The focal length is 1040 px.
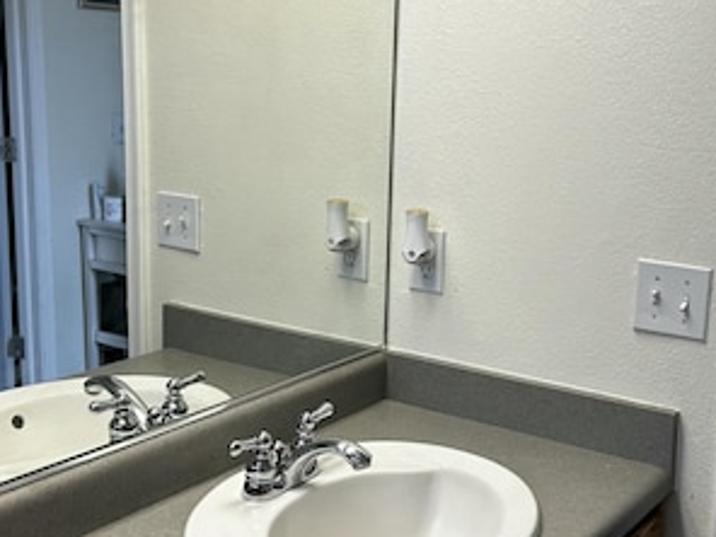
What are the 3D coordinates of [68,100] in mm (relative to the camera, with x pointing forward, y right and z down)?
(1435, -393, -229)

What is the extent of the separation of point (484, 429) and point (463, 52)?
0.66 m

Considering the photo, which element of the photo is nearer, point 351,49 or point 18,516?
point 18,516

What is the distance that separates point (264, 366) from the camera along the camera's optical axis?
181 cm

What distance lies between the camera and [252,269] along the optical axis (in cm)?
188

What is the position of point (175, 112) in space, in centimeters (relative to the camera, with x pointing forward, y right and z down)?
(169, -29, -25)

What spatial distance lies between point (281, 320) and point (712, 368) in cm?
75

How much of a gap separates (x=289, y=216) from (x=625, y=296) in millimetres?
632

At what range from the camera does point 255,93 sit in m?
1.87

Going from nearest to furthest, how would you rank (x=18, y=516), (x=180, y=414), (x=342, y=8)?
(x=18, y=516) < (x=180, y=414) < (x=342, y=8)

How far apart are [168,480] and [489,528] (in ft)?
1.56

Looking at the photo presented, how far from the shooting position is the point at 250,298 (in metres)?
1.85

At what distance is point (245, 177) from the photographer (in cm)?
187

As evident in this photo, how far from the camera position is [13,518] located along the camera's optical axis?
1296 mm

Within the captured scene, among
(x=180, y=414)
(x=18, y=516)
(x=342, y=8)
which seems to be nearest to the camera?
(x=18, y=516)

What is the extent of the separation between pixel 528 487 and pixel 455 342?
38 cm

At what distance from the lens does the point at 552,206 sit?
173 cm

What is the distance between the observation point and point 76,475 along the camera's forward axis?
138 cm

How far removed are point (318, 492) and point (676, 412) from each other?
0.59 meters

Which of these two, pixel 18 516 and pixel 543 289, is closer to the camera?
pixel 18 516

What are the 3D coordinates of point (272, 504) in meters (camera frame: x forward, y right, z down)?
(1.47, -0.12, 0.33)

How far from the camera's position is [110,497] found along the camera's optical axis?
142 centimetres
